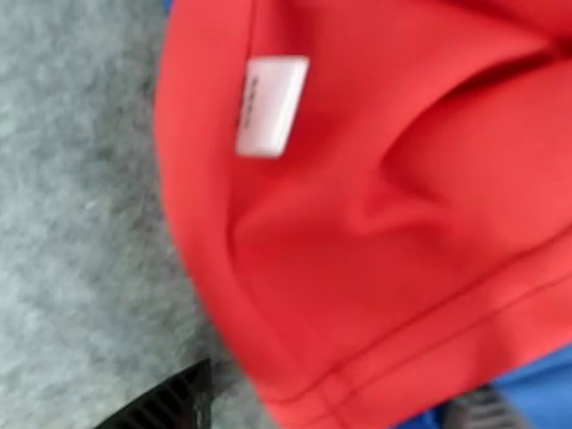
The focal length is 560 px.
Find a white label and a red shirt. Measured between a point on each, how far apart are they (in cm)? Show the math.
White label: at (272, 106), depth ≈ 10.4 cm
Red shirt: at (399, 182), depth ≈ 10.7 cm
Gap in the image plane ≈ 2.8 cm
Depth gap = 10.7 - 10.4 = 0.3 cm
Straight-line distance = sqrt(gap in the image plane^2 + depth gap^2) = sqrt(2.8^2 + 0.3^2) = 2.8 cm
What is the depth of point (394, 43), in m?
0.100
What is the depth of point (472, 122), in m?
0.101
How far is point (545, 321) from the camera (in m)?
0.102
